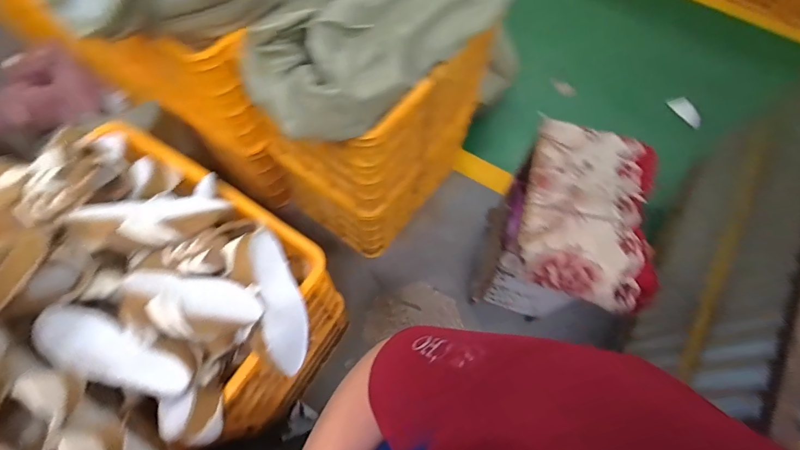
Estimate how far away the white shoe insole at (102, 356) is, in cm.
62.0
